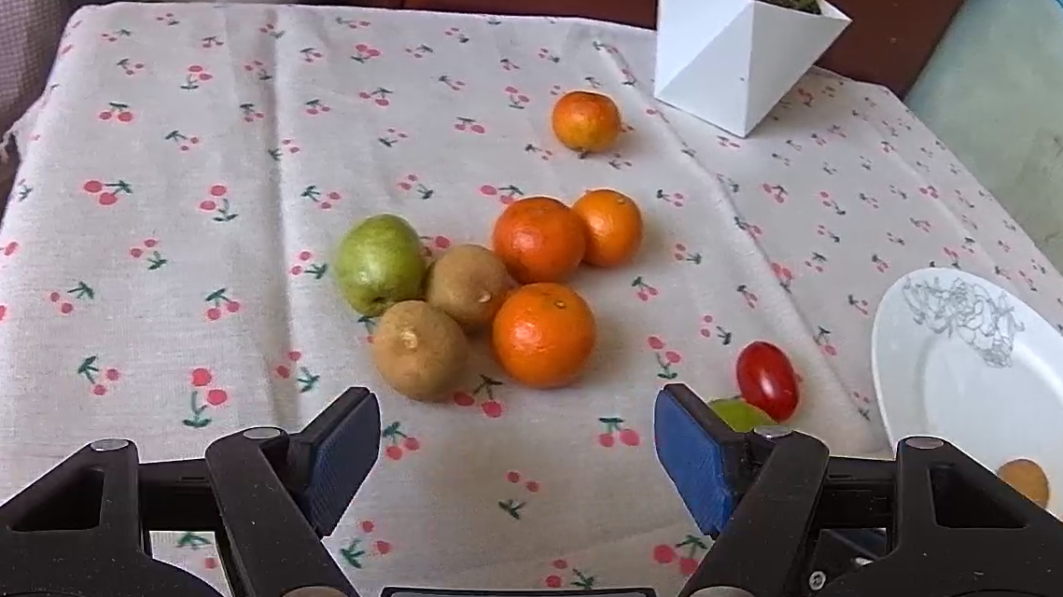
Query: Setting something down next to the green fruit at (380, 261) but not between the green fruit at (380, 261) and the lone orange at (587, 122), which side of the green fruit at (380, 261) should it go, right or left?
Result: left
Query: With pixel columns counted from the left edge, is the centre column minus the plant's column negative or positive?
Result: negative
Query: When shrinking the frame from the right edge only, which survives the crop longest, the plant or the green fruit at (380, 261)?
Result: the green fruit
